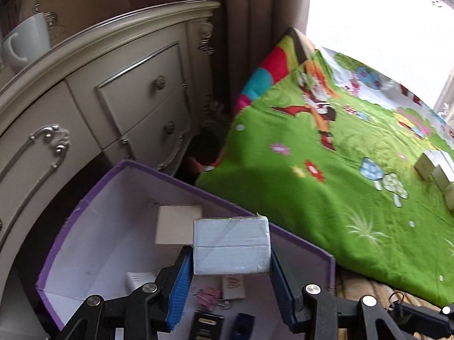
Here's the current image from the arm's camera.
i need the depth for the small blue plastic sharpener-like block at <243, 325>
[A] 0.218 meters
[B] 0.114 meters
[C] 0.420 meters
A
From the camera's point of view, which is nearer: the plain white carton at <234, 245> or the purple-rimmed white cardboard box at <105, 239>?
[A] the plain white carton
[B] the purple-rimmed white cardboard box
A
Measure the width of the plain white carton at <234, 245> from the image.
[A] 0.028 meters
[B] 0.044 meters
B
